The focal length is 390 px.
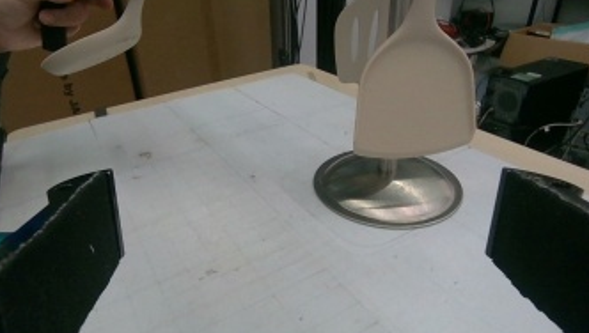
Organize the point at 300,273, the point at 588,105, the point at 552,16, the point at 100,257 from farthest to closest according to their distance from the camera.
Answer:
the point at 552,16
the point at 588,105
the point at 300,273
the point at 100,257

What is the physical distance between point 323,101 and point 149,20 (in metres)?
1.452

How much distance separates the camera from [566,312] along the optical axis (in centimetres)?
7.3

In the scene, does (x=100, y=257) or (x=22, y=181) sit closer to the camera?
(x=100, y=257)

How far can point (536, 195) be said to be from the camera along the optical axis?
0.260ft

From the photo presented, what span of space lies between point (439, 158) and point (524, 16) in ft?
10.457

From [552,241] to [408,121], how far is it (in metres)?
0.250

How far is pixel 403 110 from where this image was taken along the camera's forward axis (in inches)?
12.36

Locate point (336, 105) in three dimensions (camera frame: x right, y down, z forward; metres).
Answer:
(0.063, -0.095, 0.607)

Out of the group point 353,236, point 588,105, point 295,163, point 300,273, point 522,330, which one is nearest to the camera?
point 522,330

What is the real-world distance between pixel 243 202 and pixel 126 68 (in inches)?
68.50

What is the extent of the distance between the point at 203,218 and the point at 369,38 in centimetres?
23.2

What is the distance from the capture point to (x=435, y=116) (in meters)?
0.316

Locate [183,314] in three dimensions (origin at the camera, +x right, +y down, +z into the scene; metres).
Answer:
(-0.080, 0.107, 0.272)

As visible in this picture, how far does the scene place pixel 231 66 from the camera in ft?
6.779

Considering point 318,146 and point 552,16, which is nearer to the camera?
point 318,146

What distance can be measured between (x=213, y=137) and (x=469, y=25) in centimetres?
303.7

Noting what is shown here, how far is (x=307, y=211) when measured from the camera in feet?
1.234

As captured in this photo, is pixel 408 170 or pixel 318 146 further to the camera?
pixel 318 146

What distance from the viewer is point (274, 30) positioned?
2.209 meters

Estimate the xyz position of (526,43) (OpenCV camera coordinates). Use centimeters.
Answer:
(137.3, -73.6, 240.4)

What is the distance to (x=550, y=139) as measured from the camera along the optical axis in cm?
161.7

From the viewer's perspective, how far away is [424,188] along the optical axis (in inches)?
15.50
